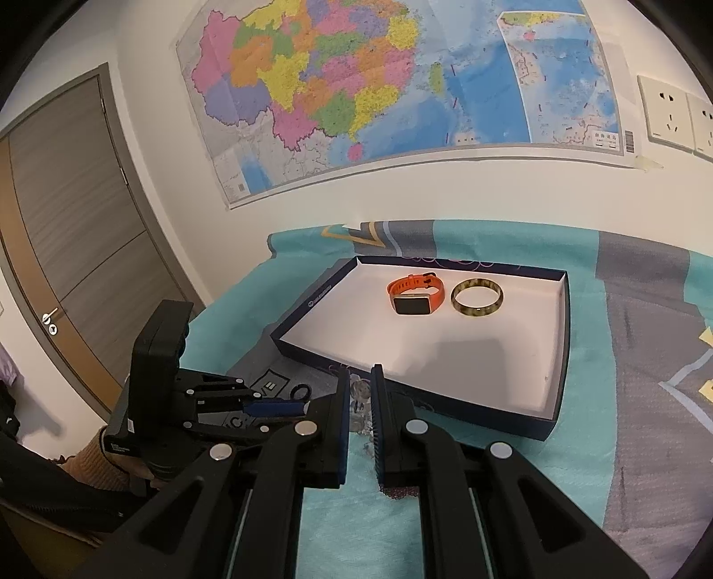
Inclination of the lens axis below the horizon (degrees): 30 deg
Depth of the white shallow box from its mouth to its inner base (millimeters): 28 millimetres
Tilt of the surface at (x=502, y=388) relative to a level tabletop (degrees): 0 deg
